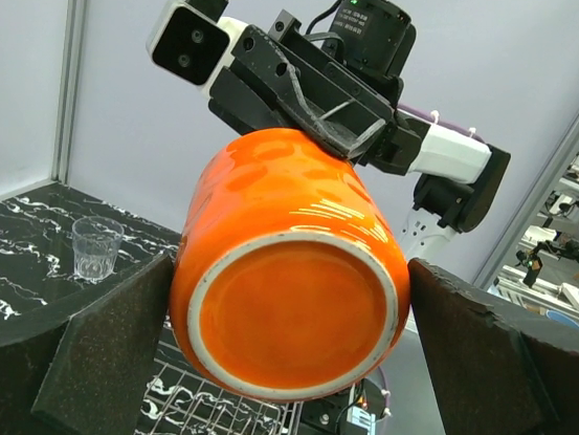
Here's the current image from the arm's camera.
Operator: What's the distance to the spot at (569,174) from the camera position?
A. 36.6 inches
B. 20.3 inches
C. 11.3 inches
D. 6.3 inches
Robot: A. 36.6 inches
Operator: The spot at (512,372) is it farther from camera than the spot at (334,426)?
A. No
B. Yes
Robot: A. No
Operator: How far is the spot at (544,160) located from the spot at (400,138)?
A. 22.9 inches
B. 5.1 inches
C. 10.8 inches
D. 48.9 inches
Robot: A. 22.9 inches
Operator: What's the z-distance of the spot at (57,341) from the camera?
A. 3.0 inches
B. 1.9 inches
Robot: A. 3.0 inches
